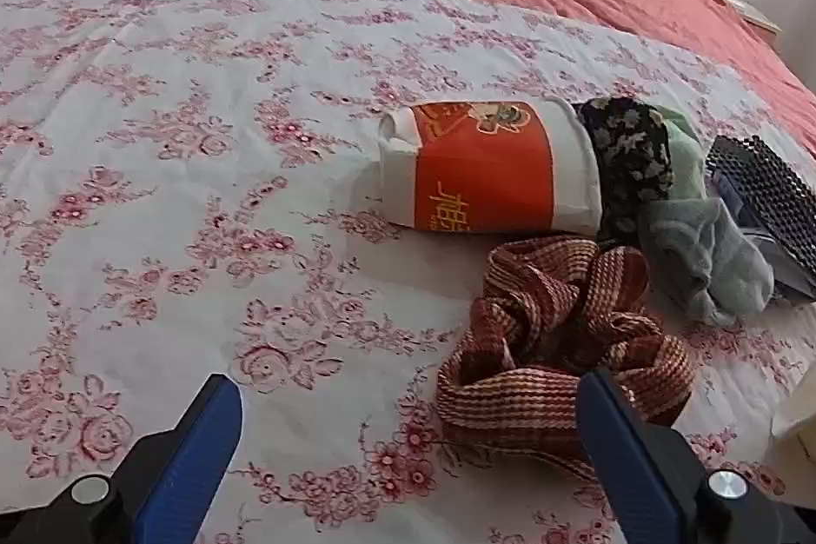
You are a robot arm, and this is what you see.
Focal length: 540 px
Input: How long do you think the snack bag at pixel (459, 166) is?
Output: 8.5cm
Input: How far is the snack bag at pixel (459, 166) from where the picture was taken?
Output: 20.1cm
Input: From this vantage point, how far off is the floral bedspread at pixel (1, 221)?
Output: 18.4cm
